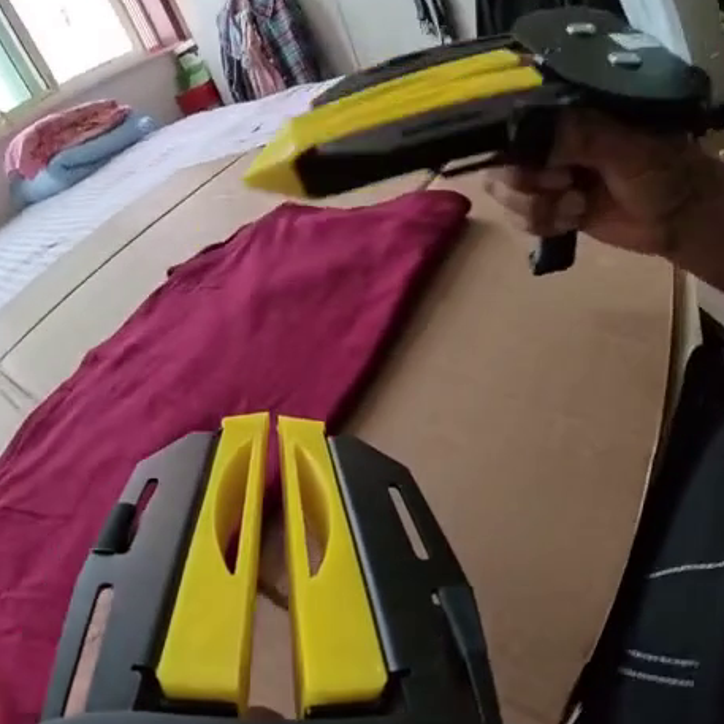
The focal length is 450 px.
From the viewpoint of this photo, the spot at pixel (184, 65) is 4.201 meters away.
The spot at pixel (517, 582) is at a depth of 0.328 meters.
The distance between the camera and the spot at pixel (56, 355) comes out to 0.777 meters.
A string stretched from the spot at pixel (56, 355) to the spot at pixel (165, 160) would measure 1.794 meters.
Of the spot at pixel (434, 249) and the spot at pixel (165, 160), the shallower in depth is the spot at pixel (434, 249).
Along the viewing axis, the spot at pixel (19, 341) lies beyond the spot at pixel (544, 328) by 0.391 meters.
